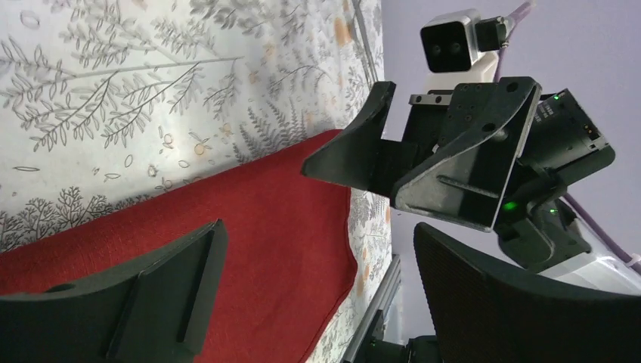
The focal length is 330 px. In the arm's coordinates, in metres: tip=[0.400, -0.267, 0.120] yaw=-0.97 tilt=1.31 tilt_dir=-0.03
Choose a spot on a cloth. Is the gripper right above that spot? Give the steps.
Cloth: pixel (290, 264)
Going straight down, the gripper lands at: (168, 218)
Error right in the image ≈ 0.160 m
Error up in the image ≈ -0.059 m
Image right, in the arm's axes = (cos(yaw), sin(yaw)) = (cos(-0.97), sin(-0.97)) = (0.565, -0.825)
Image up, in the arm's axes = (-sin(yaw), cos(yaw)) = (0.825, 0.565)
Move = error right * image right + error up * image up = 0.160 * (0.565, -0.825) + (-0.059) * (0.825, 0.565) = (0.042, -0.165) m
New position = tip + move = (0.400, -0.267) + (0.042, -0.165) = (0.442, -0.432) m
Length of the move = sqrt(0.042^2 + (-0.165)^2) = 0.170 m
Lined up (within 0.02 m)? 0.170 >= 0.02, so no
